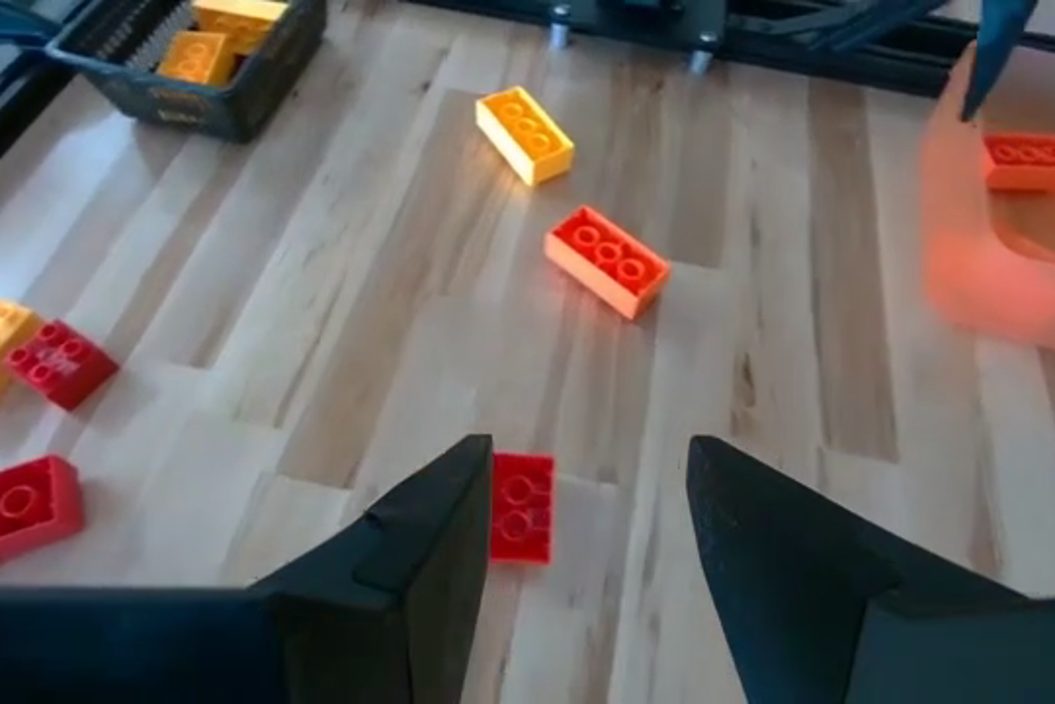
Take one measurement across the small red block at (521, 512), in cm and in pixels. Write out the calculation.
True size ≈ 4.7 cm
Endpoints: (520, 562), (524, 454)
Size in pixels = √((524 − 520)² + (562 − 454)²) = 108 px
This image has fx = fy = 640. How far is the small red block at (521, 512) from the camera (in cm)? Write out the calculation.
Depth = focal length × true size / size in pixels = 640 × 4.7 / 108 = 27.9 cm
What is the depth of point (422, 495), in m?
0.080
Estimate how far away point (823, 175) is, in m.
0.429
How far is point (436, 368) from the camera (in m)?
0.336
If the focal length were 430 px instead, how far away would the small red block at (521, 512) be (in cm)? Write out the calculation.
Depth = focal length × true size / size in pixels = 430 × 4.7 / 108 = 18.7 cm
